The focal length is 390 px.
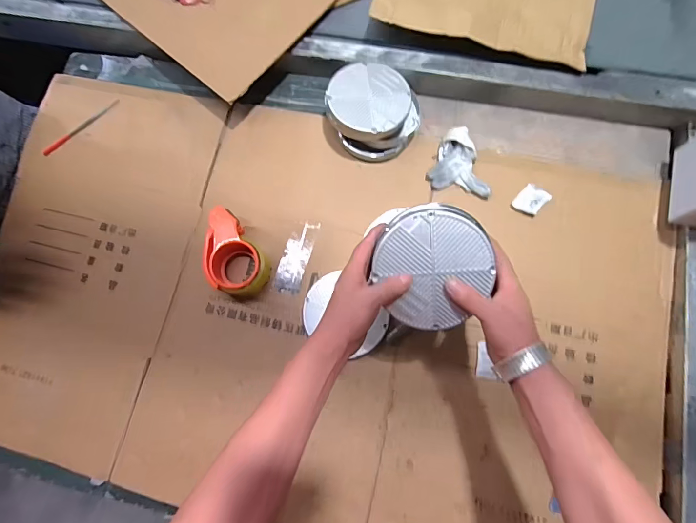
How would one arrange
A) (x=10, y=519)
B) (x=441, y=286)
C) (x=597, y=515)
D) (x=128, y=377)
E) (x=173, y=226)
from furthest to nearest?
(x=10, y=519) → (x=173, y=226) → (x=128, y=377) → (x=441, y=286) → (x=597, y=515)

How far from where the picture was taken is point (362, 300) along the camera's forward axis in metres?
0.419

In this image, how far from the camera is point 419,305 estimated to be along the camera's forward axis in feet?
1.497

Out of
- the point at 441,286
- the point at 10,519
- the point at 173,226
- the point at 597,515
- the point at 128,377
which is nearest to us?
the point at 597,515

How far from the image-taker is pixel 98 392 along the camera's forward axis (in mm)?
613

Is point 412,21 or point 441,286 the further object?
point 412,21

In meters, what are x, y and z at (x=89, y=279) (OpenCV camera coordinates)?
(-0.448, 0.030, 0.662)

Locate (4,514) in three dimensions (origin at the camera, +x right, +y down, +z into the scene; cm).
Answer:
(-103.3, 75.9, 114.4)

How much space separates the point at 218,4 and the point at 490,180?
0.593 meters

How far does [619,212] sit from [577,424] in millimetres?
444

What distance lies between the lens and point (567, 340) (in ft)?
2.032

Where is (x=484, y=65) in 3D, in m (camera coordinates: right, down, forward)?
(0.231, -0.332, 0.661)

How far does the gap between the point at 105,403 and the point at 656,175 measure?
0.971 m

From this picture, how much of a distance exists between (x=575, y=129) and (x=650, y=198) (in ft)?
0.549

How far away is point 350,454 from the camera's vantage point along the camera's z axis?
1.937ft

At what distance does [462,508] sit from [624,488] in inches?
11.75

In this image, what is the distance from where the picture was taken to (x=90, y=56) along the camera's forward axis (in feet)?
2.554

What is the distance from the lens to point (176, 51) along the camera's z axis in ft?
2.244

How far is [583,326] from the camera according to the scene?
624 millimetres

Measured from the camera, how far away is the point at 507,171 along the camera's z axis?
68.0 cm

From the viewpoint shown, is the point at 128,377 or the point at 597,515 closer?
the point at 597,515

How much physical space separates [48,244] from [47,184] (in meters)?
0.122

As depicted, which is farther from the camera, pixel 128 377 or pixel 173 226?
pixel 173 226
